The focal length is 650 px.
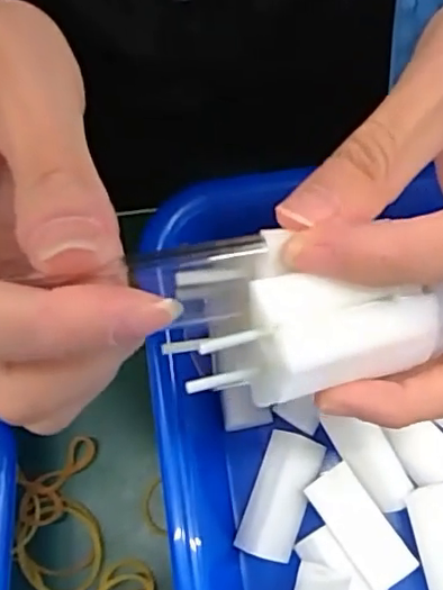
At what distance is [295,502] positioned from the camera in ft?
0.726

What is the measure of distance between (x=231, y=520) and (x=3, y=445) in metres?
0.083

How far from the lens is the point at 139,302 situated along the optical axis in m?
0.135

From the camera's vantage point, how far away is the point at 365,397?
0.156 meters

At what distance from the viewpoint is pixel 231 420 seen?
23.3cm

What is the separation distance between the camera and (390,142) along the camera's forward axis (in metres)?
0.154

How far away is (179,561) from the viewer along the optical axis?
8.20 inches

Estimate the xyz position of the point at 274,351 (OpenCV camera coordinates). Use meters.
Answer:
(0.012, 0.013, 0.142)

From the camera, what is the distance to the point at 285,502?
0.220 metres

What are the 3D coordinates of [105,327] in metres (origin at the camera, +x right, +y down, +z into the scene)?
(-0.022, 0.007, 0.133)

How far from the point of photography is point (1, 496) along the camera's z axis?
22.9cm

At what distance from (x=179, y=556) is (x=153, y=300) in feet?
0.366

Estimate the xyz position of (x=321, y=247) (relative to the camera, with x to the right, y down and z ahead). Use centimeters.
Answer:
(2.2, -1.0, 14.4)

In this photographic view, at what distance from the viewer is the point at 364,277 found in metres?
0.143
